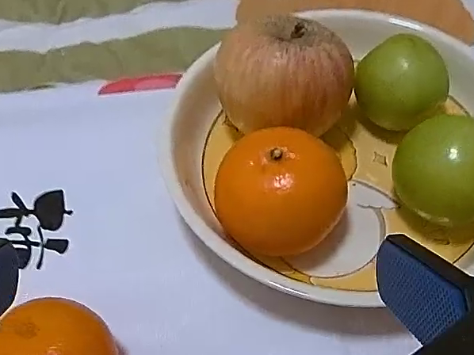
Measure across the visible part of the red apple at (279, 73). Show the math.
Actual size ≈ 7.1 cm
Edges: (213, 71), (353, 77)
Apparent size = sqrt((353 - 213)^2 + (77 - 71)^2) = 140 px
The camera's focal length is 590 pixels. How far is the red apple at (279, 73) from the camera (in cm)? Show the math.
Distance from the camera = focal length * actual size / apparent size = 590 * 7.1 / 140 = 29.9 cm
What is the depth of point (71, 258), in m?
0.291
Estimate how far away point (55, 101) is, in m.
0.384
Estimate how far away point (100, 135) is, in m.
0.352
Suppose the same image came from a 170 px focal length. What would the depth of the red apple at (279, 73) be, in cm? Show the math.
Distance from the camera = focal length * actual size / apparent size = 170 * 7.1 / 140 = 8.6 cm
